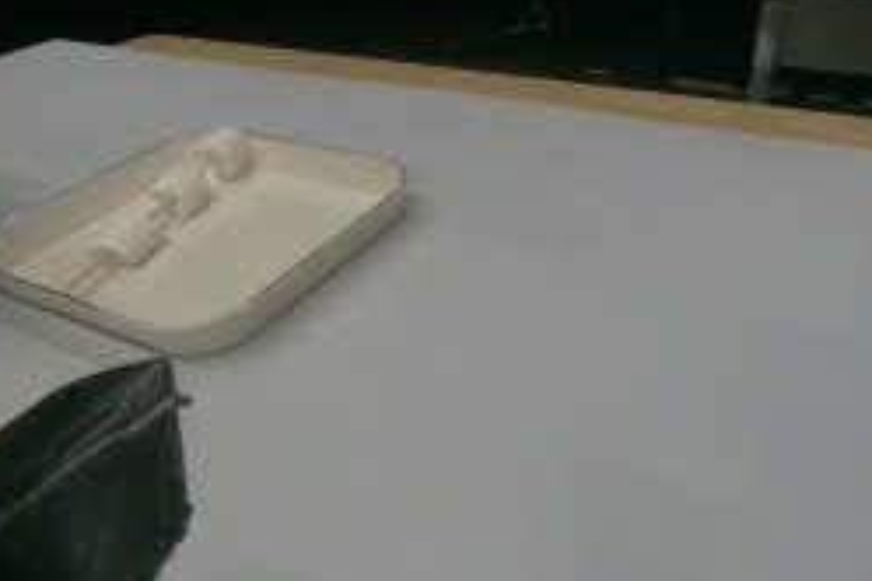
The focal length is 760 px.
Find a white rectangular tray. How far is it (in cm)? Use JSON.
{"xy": [292, 215], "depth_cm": 36.0}
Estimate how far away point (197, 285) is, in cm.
31.5
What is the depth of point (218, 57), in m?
0.640
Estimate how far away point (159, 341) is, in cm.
27.1
